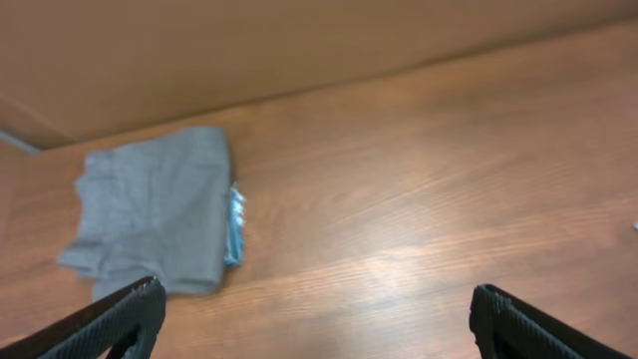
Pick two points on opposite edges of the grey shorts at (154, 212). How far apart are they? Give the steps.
True size ≈ 24.1 cm
Opposite edges: (81, 217), (227, 208)
Size in pixels = √((227 - 81)² + (217 - 208)²) = 146 px
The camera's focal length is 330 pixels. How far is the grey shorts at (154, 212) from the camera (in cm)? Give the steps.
Depth = focal length · true size / size in pixels = 330 · 24.1 / 146 = 54.5 cm
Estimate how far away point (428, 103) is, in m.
0.667
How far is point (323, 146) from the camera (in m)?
0.645
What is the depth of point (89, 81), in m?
0.566
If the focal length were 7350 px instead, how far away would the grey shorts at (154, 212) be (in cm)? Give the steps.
Depth = focal length · true size / size in pixels = 7350 · 24.1 / 146 = 1213.3 cm
